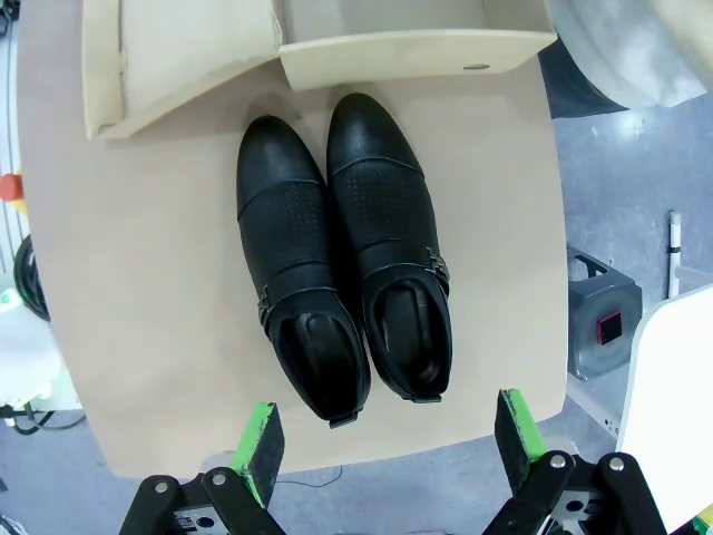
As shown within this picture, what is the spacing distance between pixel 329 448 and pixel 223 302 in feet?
0.661

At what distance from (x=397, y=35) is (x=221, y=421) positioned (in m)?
0.413

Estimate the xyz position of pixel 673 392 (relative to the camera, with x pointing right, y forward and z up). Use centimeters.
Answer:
(46.2, 43.6, -16.6)

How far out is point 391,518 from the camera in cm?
151.1

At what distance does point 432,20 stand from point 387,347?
316 mm

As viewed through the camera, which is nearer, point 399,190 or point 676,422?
point 399,190

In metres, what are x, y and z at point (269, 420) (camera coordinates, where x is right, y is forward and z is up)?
(-0.028, 0.126, -0.047)

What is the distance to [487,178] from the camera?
37.8 centimetres

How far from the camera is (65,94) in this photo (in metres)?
0.333

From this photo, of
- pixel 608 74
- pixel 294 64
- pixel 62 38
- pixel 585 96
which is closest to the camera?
pixel 294 64

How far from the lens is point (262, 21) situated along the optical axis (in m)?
0.227

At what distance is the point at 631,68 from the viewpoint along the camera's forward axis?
379 mm

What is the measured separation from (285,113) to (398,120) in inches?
4.20

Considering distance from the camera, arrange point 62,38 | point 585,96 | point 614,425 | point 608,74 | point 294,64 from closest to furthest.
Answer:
point 294,64, point 62,38, point 608,74, point 585,96, point 614,425

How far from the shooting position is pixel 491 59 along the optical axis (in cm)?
30.2

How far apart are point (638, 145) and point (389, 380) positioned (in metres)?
1.534

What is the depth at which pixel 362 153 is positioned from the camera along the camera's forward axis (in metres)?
0.326

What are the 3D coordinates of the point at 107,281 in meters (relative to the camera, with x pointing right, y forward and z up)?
(-0.267, 0.380, -0.003)

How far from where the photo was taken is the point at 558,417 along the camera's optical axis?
1444 millimetres

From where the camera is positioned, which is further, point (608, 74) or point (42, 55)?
point (608, 74)

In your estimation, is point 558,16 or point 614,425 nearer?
point 558,16

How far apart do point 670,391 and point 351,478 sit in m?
1.282

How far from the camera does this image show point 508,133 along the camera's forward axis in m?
0.369
